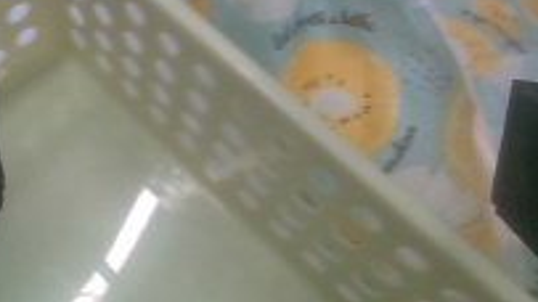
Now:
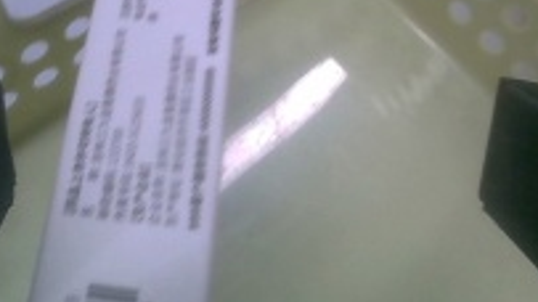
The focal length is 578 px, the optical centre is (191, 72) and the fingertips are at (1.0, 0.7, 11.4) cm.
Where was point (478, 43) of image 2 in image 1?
[180, 141]
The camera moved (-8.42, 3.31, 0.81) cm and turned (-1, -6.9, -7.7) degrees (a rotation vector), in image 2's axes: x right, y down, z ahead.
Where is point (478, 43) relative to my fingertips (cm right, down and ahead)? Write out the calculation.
Match in image 1: (180, 141)
Lens distortion: small
Corrected for the turn = (180, 141) rotated by (1, 6.9, 7.7) degrees = (241, 134)
Disparity in x = 241 - 478 = -237 px
Pixels from centre = 241 - 191 = 50 px
Depth = (focal length * move right - pixels from centre * move ahead) / disparity = (578 * (-8.42) - 50 * 0.81) / (-237) = (-4866.76 - 40.5) / (-237) = -4907.26 / (-237) = 20.7 cm
Right of the camera = (x - centre x) * depth / focal length = (478 - 191) * 20.7 / 578 = 10.3 cm
Down from the camera = (y - centre y) * depth / focal length = (43 - 72) * 20.7 / 578 = -1.0 cm
Offset = (right, down, depth) - fingertips = (10.3, -1.0, 20.7) - (1.0, 0.7, 11.4) = (9.3, -1.7, 9.3) cm
Would the fingertips close on that exact spot? no
